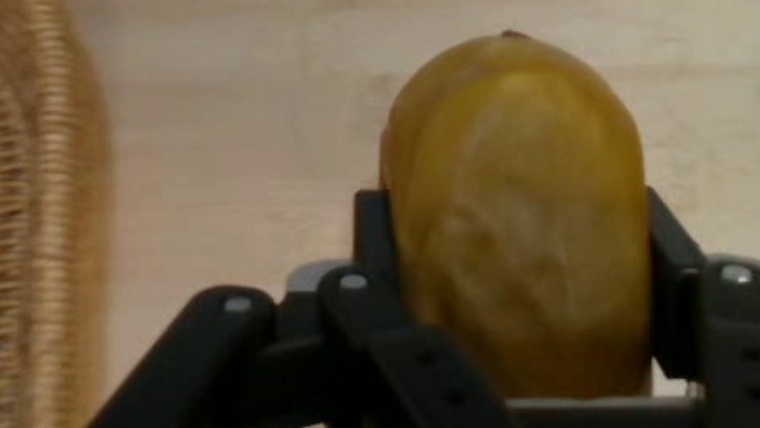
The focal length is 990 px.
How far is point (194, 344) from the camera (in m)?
0.123
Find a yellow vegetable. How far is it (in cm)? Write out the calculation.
Pixel: (519, 213)
Opposite edges: (392, 223), (647, 210)
Span in the image = √((647 - 392)² + (223 - 210)²) = 255 px
Actual span ≈ 3.9 cm
Distance = focal length · actual span / span in the image = 990 · 3.9 / 255 = 15.1 cm
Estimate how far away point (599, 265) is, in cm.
14.7
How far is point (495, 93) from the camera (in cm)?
15.5
